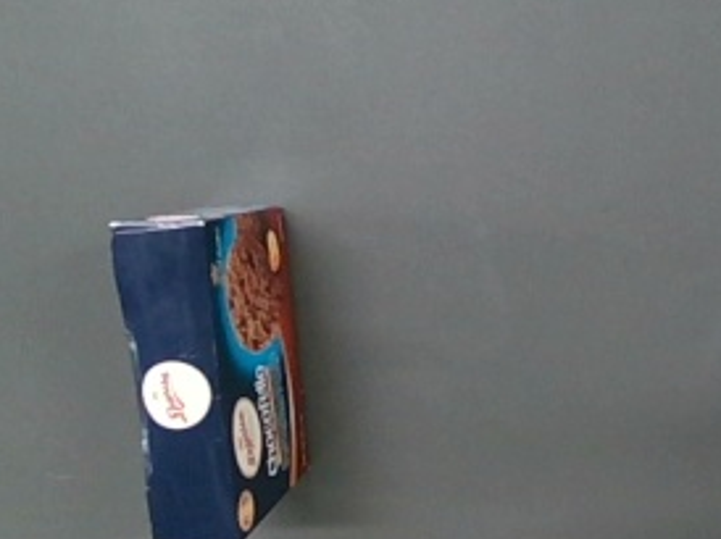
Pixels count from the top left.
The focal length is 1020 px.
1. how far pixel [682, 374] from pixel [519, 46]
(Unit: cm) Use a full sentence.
The distance of pixel [682, 374] from pixel [519, 46] is about 20.3 centimetres.
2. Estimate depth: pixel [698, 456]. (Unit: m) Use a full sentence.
Seen from the camera, pixel [698, 456] lies at a depth of 0.561 metres.
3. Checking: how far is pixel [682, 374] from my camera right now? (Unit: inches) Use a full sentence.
Along the camera's viewing axis, pixel [682, 374] is 22.0 inches out.
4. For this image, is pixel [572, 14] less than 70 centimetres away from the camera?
yes
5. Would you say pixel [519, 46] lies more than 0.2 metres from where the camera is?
yes
